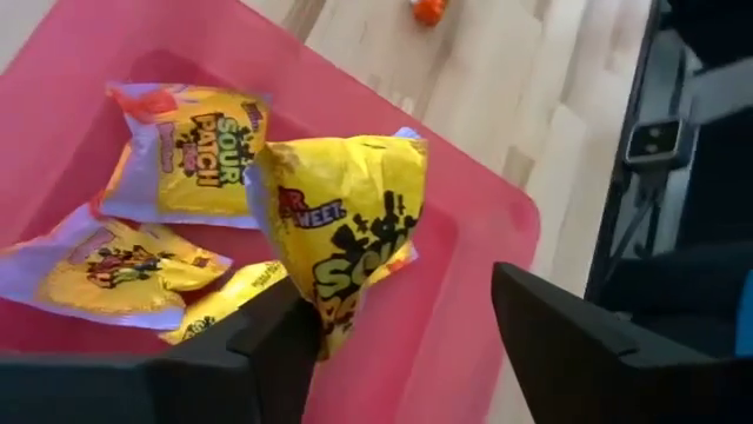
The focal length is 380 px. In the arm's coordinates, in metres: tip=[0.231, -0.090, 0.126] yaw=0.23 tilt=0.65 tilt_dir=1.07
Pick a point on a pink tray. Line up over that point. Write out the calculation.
Pink tray: at (412, 372)
Spot straight below the gripper: (294, 271)
Offset right in the image: about 0.080 m
Offset up in the image: about -0.069 m
Image right, in the arm's axes = (cos(yaw), sin(yaw)) = (cos(0.23), sin(0.23)) = (0.974, 0.228)
Image up, in the arm's axes = (-sin(yaw), cos(yaw)) = (-0.228, 0.974)
Move = offset right * image right + offset up * image up = 0.080 * (0.974, 0.228) + (-0.069) * (-0.228, 0.974) = (0.094, -0.049) m
New position = tip + move = (0.231, -0.090) + (0.094, -0.049) = (0.325, -0.139) m
Length of the move = sqrt(0.094^2 + (-0.049)^2) = 0.106 m
Lined up to begin with (within 0.02 m)? 0.106 >= 0.02, so no
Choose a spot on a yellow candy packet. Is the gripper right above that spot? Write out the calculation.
Yellow candy packet: at (197, 125)
Spot straight below the gripper: (294, 271)
Offset right in the image: about -0.058 m
Offset up in the image: about 0.074 m
Image right, in the arm's axes = (cos(yaw), sin(yaw)) = (cos(0.23), sin(0.23)) = (0.974, 0.228)
Image up, in the arm's axes = (-sin(yaw), cos(yaw)) = (-0.228, 0.974)
Move = offset right * image right + offset up * image up = -0.058 * (0.974, 0.228) + 0.074 * (-0.228, 0.974) = (-0.073, 0.059) m
New position = tip + move = (0.231, -0.090) + (-0.073, 0.059) = (0.158, -0.031) m
Length of the move = sqrt((-0.073)^2 + 0.059^2) = 0.094 m
Lined up (within 0.02 m)? 0.094 >= 0.02, so no
